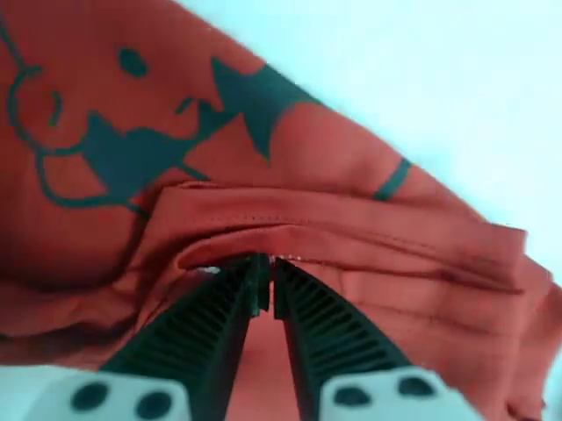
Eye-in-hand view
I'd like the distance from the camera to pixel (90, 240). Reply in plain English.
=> Seen from the camera, pixel (90, 240) lies at a depth of 129 millimetres.
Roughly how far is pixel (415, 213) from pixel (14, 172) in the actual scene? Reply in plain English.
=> As the crow flies, pixel (415, 213) to pixel (14, 172) is 127 millimetres.
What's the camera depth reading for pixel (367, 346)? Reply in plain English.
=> By my estimate, pixel (367, 346) is 90 millimetres from the camera.
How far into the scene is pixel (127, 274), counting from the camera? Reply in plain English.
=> The distance between the lens and pixel (127, 274) is 130 millimetres.
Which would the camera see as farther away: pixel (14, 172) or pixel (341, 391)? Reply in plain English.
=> Ranking pixel (14, 172) and pixel (341, 391) by depth, the farther comes out as pixel (14, 172).
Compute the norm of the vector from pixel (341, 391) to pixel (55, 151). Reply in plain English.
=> A straight line from pixel (341, 391) to pixel (55, 151) would be 108 millimetres long.
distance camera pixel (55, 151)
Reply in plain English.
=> In camera coordinates, pixel (55, 151) has a depth of 123 millimetres.
